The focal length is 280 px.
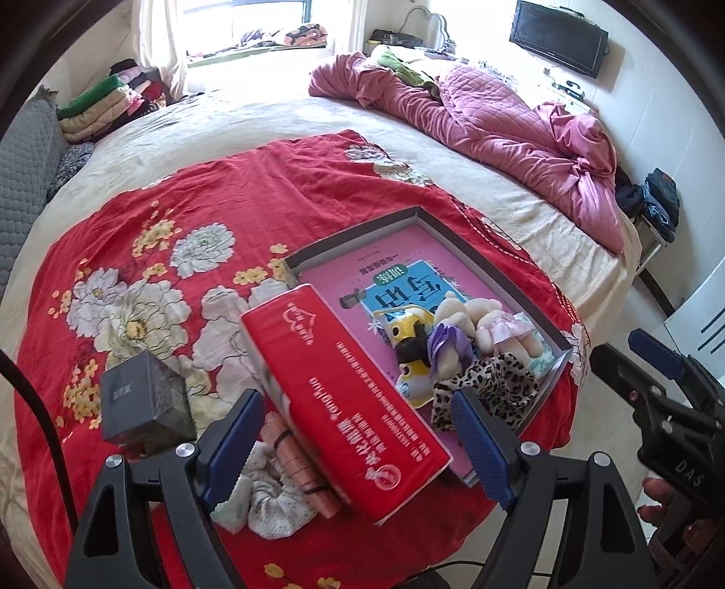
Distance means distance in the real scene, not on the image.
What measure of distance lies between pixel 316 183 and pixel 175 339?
1.109ft

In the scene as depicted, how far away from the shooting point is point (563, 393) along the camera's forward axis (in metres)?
0.271

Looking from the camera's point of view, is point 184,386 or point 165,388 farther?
point 184,386

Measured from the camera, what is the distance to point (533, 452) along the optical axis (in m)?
0.069

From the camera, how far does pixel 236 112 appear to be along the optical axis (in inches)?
29.27

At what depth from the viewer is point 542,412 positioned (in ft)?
0.845

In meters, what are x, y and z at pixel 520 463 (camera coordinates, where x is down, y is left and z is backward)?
(0.045, -0.050, -0.067)

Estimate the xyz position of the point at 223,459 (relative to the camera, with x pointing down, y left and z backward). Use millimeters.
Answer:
(46, 44, -73)

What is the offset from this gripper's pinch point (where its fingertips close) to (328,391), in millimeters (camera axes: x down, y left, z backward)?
(14, 21, -47)

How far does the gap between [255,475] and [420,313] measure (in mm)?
217

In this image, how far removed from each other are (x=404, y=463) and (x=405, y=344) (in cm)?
11.5

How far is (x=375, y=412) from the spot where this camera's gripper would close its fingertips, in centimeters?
5.2

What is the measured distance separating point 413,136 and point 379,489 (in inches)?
32.20

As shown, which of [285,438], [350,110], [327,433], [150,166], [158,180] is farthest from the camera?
[350,110]

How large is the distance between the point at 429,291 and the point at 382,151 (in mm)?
423

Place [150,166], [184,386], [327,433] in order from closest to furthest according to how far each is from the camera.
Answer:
[327,433]
[184,386]
[150,166]

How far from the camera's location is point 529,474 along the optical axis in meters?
0.060

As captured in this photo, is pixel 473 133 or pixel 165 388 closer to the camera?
pixel 165 388

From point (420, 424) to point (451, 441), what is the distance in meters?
0.091

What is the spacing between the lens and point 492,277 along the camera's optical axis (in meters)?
0.343

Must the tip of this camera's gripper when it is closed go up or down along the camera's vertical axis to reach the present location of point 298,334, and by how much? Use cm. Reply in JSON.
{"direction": "up", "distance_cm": 2.2}

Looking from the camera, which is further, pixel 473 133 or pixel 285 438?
pixel 473 133

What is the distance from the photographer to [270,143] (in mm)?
529

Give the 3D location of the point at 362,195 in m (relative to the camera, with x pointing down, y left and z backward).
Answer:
(-0.201, -0.004, -0.429)

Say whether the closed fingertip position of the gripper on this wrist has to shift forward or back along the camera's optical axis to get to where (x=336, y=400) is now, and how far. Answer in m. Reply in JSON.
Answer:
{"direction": "forward", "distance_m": 0.044}

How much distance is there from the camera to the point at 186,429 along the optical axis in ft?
0.698

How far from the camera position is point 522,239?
42.9 cm
